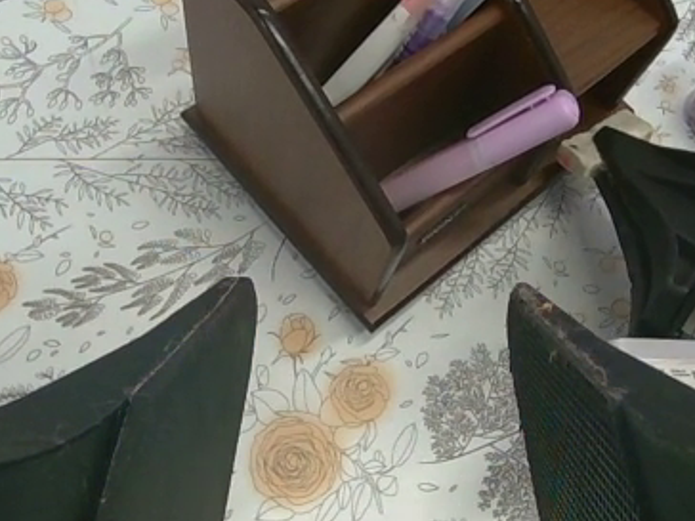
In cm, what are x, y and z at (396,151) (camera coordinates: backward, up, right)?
(-32.8, 4.8, 2.2)

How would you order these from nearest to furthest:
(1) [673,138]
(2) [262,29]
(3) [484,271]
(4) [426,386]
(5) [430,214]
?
(2) [262,29]
(5) [430,214]
(4) [426,386]
(3) [484,271]
(1) [673,138]

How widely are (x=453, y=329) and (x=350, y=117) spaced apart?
13.2cm

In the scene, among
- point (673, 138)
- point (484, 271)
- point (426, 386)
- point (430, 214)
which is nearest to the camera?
point (430, 214)

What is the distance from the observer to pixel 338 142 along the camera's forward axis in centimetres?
26.2

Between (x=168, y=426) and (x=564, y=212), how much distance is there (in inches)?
12.98

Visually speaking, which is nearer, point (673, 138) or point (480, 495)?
point (480, 495)

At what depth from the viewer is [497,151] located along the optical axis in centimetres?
30.5

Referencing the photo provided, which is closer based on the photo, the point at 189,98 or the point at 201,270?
the point at 201,270

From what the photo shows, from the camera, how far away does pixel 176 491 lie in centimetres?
10.2

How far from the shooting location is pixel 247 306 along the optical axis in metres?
0.148

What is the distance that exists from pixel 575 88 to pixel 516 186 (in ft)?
0.213

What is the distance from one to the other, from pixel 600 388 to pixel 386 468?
0.259 m

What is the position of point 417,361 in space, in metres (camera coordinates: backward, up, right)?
(-0.356, -0.047, 0.033)

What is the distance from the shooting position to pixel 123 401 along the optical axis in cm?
8.9

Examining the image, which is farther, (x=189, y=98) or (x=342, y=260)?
(x=189, y=98)

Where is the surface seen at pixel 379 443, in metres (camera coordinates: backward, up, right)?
(-0.340, -0.081, 0.014)

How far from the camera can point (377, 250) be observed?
0.949 ft

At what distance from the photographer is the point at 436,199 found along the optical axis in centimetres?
32.2

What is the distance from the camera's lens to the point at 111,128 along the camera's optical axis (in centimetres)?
38.3

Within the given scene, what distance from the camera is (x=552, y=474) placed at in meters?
0.108

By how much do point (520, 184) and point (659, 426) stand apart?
29.9cm

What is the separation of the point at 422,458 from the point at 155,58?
0.815 ft
